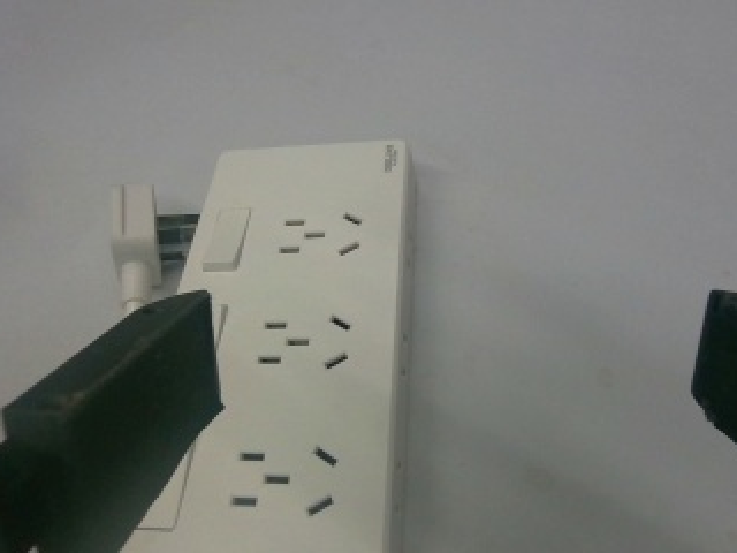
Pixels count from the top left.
- Locate the strip with one point. It may not be in the frame, in which case answer "absent".
- (305, 355)
- Assess if the surface at (284, 425) is at a larger distance from the camera than the surface at (583, 296). Answer yes or no.
- No
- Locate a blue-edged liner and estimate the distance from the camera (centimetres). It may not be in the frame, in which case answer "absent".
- absent
